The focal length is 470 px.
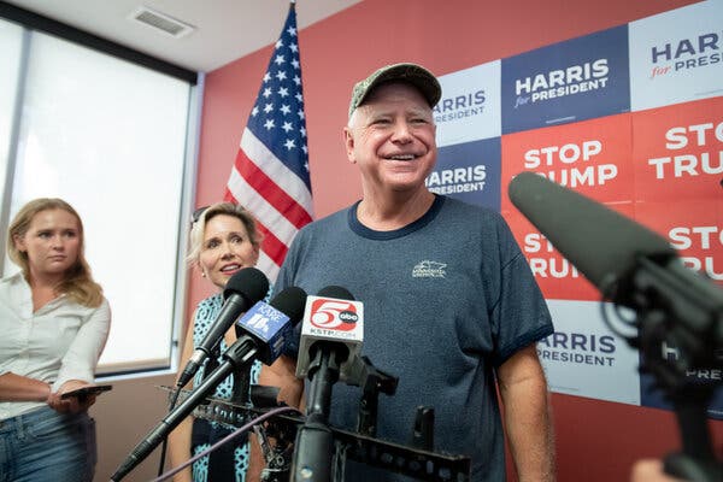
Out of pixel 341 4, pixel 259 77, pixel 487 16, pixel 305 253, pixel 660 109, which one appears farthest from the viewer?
pixel 259 77

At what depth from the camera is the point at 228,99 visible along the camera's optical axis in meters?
3.73

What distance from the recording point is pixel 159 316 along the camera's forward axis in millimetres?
3730

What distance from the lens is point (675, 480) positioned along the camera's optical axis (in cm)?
27

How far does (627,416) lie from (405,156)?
129 cm

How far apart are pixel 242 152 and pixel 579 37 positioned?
167cm

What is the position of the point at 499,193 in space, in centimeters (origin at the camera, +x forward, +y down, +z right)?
(208, -21, 61)

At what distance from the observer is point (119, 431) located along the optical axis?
3.19 metres

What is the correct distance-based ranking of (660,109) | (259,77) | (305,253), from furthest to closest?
(259,77), (660,109), (305,253)

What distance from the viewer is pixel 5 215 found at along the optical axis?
300cm

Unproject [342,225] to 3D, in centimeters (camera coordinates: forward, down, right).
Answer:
(123, -4, -5)

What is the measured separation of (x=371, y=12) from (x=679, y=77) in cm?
174

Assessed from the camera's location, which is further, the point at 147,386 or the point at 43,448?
the point at 147,386

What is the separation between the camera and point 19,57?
10.2 ft

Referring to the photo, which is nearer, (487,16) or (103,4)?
(487,16)

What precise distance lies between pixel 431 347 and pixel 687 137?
129 centimetres

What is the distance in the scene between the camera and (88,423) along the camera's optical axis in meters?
1.86

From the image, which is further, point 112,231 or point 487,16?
point 112,231

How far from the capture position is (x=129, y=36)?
3.42 meters

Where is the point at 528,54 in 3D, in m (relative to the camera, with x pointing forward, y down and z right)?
(2.06, -0.82, 0.73)

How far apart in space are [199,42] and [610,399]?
3.40 m

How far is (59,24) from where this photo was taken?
128 inches

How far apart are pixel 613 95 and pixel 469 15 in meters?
0.89
